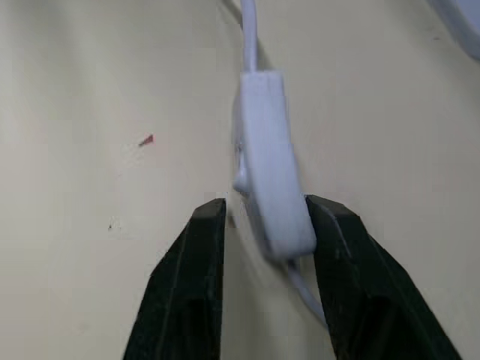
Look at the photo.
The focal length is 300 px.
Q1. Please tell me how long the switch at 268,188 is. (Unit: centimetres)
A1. 5.6cm

